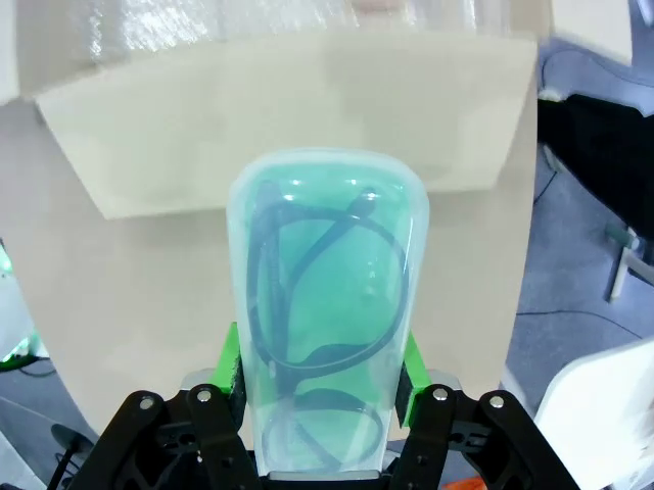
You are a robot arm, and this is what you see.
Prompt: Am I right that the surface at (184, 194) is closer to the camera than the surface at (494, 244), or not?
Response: Yep

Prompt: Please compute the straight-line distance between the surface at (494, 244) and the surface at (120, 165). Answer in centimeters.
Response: 34.4cm

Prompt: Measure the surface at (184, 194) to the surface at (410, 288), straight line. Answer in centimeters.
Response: 21.7cm

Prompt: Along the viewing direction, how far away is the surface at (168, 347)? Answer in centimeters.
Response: 38.5cm

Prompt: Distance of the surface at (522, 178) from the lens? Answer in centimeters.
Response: 31.8cm

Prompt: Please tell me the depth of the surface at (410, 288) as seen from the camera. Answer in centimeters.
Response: 11.1cm

